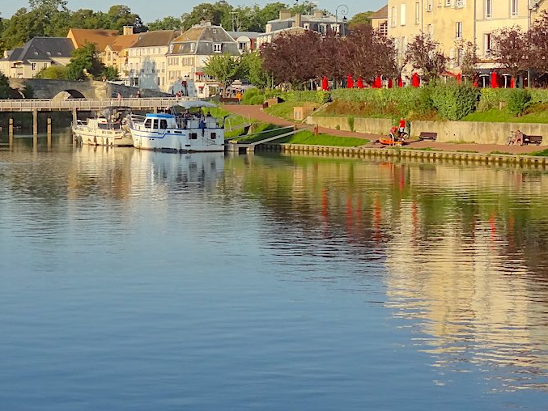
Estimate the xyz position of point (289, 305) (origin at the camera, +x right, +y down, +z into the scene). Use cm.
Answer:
(39, 246, 3090)

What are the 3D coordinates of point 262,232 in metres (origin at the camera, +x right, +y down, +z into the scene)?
(-0.42, 1.01, 46.93)

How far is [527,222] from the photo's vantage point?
4822 cm

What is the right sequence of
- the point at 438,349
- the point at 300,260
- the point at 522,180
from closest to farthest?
the point at 438,349
the point at 300,260
the point at 522,180

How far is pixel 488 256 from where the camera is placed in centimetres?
3909

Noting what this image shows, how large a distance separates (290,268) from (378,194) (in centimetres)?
2525

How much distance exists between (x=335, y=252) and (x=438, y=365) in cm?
1718

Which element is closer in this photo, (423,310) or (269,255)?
(423,310)

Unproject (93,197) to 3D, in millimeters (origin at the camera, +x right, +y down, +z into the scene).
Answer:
(-8979, -403, 62930)

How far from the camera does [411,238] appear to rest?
146 ft

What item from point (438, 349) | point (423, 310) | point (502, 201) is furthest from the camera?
point (502, 201)

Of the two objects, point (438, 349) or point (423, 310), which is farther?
point (423, 310)

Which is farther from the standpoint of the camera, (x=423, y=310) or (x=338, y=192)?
(x=338, y=192)

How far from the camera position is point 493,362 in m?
24.2

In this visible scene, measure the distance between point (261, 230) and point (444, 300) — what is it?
16.9 m

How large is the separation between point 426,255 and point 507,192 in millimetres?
23275

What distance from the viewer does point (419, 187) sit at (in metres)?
66.0

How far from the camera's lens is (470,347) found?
25586 mm

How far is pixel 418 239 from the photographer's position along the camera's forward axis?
44.2 metres

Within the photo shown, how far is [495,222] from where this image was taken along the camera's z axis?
4835 cm

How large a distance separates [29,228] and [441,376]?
2825cm

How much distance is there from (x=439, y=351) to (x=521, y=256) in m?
14.8

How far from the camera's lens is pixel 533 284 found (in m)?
33.6
